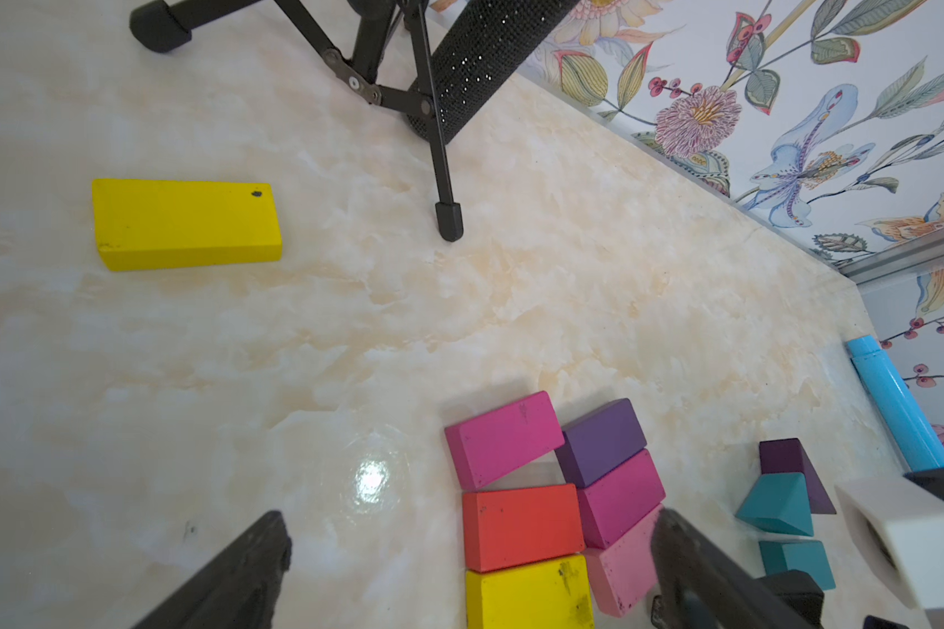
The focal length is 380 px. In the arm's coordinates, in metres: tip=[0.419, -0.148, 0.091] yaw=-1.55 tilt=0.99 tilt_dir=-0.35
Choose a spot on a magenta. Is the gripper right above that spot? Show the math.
Magenta: at (503, 437)
Going straight down, the gripper lands at: (381, 521)
Gap right in the picture ≈ 0.053 m
Gap up in the picture ≈ 0.034 m
Picture right, in the arm's axes = (cos(yaw), sin(yaw)) = (cos(-1.55), sin(-1.55)) = (0.021, -1.000)
Picture up, in the arm's axes = (-sin(yaw), cos(yaw)) = (1.000, 0.021)
Move = gap right · picture right + gap up · picture up = 0.053 · (0.021, -1.000) + 0.034 · (1.000, 0.021) = (0.035, -0.052) m
Goal = tip + move = (0.419, -0.148) + (0.035, -0.052) = (0.454, -0.200) m
Length of the move = √(0.035² + (-0.052)²) = 0.063 m
Lined up (within 0.02 m)? 0.063 ≥ 0.02, so no
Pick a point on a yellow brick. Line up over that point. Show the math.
Yellow brick: at (527, 606)
Going straight down, the gripper lands at: (381, 521)
Gap right in the picture ≈ 0.064 m
Gap up in the picture ≈ -0.032 m
Picture right, in the arm's axes = (cos(yaw), sin(yaw)) = (cos(-1.55), sin(-1.55)) = (0.021, -1.000)
Picture up, in the arm's axes = (-sin(yaw), cos(yaw)) = (1.000, 0.021)
Move = gap right · picture right + gap up · picture up = 0.064 · (0.021, -1.000) + (-0.032) · (1.000, 0.021) = (-0.031, -0.065) m
Goal = tip + move = (0.419, -0.148) + (-0.031, -0.065) = (0.388, -0.213) m
Length of the move = √((-0.031)² + (-0.065)²) = 0.072 m
Lined up to begin with (within 0.02 m)? 0.072 ≥ 0.02, so no
